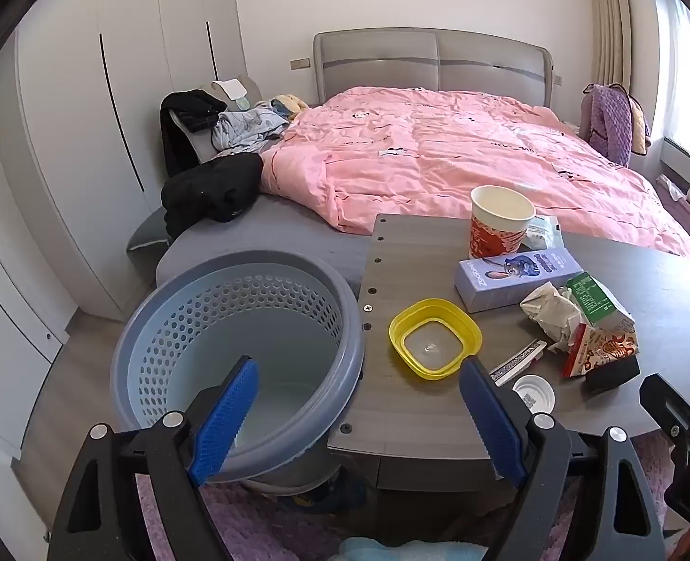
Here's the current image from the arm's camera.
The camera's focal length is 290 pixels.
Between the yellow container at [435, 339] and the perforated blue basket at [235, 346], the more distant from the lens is the perforated blue basket.
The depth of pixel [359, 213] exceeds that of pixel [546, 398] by 43 cm.
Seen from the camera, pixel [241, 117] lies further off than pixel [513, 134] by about 35 cm.
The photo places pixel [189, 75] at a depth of 136 cm.
